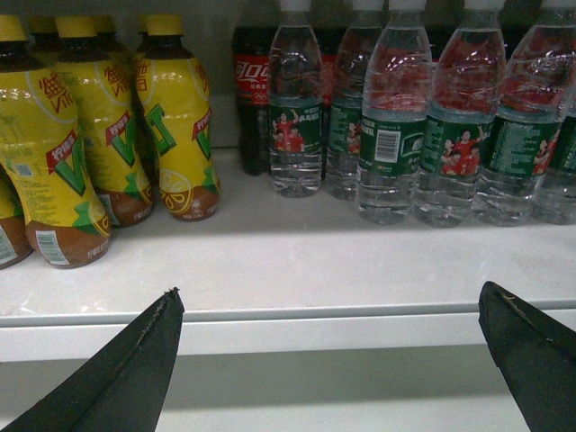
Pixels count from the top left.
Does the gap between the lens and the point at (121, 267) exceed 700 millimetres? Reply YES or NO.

NO

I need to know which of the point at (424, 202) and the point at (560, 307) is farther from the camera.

the point at (424, 202)

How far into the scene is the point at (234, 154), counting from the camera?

565 millimetres

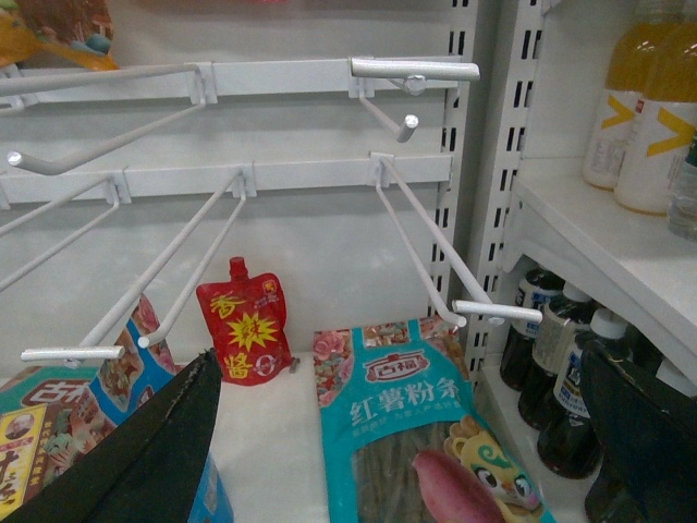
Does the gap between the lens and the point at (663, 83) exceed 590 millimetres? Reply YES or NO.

NO

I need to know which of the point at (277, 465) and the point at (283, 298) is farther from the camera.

the point at (283, 298)

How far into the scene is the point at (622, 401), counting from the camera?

86 millimetres

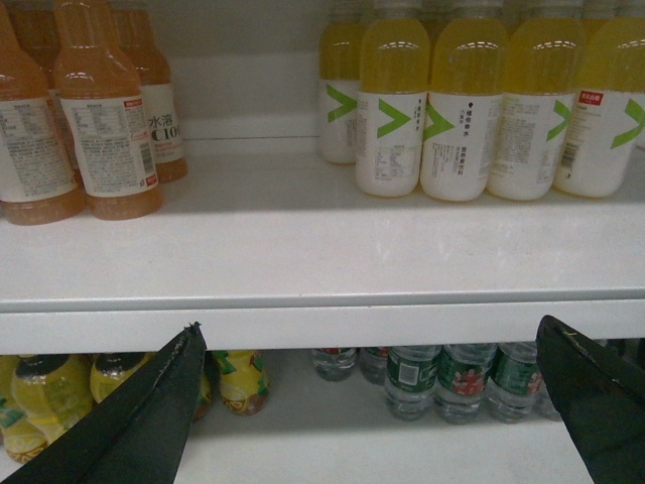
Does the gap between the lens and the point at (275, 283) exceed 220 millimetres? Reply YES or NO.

YES

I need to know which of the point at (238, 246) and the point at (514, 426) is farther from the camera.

the point at (514, 426)

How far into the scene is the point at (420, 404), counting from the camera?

519 millimetres

